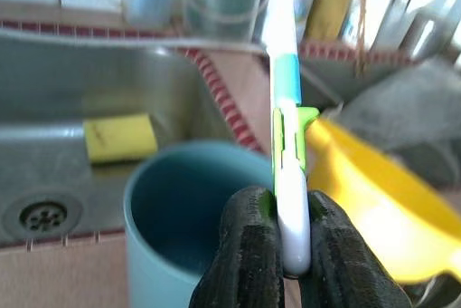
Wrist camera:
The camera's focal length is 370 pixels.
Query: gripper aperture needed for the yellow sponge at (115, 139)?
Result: 0.091 m
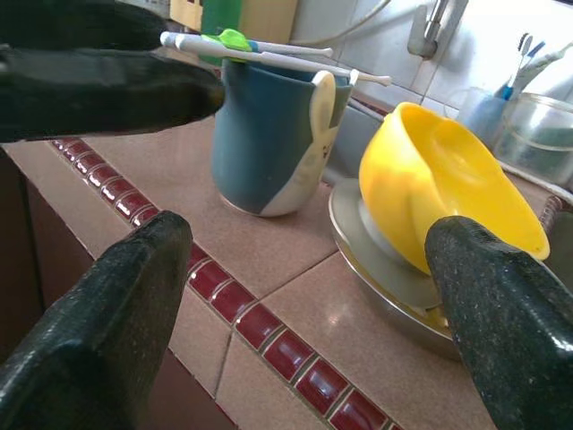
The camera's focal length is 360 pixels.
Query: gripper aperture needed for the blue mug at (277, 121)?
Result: 0.072 m
